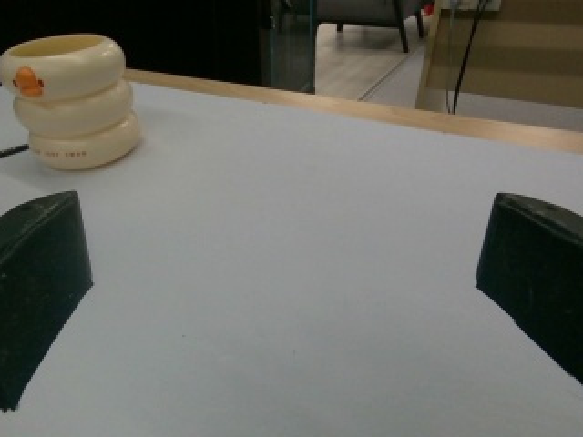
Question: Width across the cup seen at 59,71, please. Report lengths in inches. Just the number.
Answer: 4

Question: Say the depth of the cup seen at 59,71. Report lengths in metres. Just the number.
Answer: 0.31

